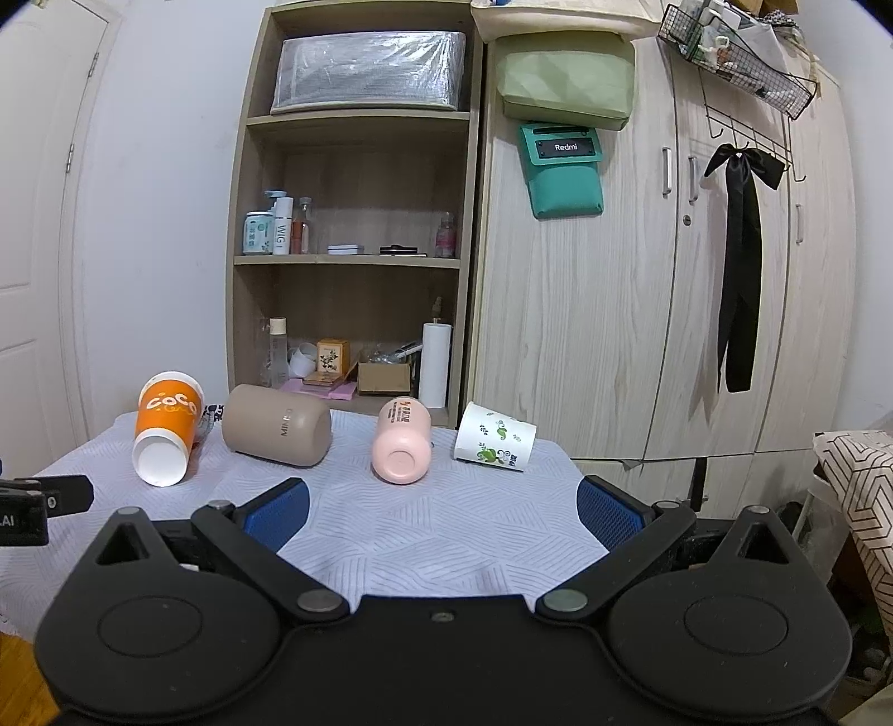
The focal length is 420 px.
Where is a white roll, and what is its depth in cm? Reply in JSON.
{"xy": [435, 334], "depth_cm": 86.0}
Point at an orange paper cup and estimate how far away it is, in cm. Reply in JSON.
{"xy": [172, 399], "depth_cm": 38.1}
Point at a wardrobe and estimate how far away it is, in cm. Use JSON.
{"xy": [593, 329], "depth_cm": 73.5}
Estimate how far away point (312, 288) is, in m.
1.03
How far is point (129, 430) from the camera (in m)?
0.44
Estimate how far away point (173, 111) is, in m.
0.93
